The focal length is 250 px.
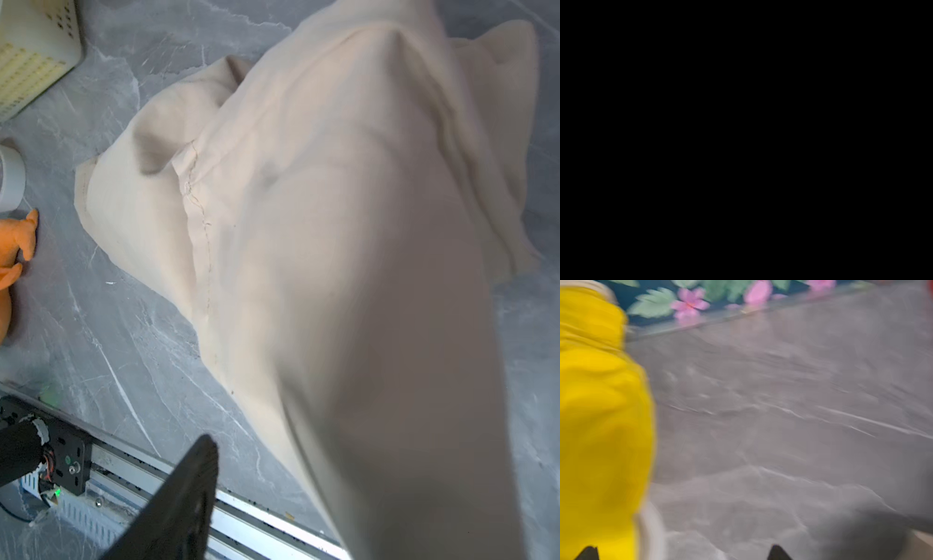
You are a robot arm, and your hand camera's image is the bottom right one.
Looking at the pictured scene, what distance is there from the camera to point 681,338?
390 millimetres

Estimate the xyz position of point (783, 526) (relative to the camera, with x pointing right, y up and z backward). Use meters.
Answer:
(0.039, -0.118, -0.318)

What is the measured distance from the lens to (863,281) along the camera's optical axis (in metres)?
0.521

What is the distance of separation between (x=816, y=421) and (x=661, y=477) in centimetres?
22.3

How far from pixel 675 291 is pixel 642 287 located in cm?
5.3

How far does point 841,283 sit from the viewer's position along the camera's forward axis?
1.695 ft

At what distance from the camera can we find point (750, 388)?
0.380 m

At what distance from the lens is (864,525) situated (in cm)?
34.1

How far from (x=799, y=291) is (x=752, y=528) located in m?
0.393

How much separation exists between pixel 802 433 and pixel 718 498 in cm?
14.2

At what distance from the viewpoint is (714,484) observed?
0.318m

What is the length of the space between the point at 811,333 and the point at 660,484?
32.3cm

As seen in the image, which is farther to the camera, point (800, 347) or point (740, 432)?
point (800, 347)

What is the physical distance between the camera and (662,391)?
0.349 metres

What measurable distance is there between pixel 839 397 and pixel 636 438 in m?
0.303

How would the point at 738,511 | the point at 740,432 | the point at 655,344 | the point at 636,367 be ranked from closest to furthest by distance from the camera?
the point at 636,367
the point at 738,511
the point at 740,432
the point at 655,344

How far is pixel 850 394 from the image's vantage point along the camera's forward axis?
40.8 cm

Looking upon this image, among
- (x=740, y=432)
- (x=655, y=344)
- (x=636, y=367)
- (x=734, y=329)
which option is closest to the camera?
(x=636, y=367)

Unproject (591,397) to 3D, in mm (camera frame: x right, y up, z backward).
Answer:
(-128, 18, -184)

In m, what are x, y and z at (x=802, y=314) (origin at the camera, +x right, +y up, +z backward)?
(0.086, 0.165, -0.453)

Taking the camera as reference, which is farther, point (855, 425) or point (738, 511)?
point (855, 425)

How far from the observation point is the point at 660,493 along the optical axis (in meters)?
0.299

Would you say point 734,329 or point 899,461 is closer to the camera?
point 899,461
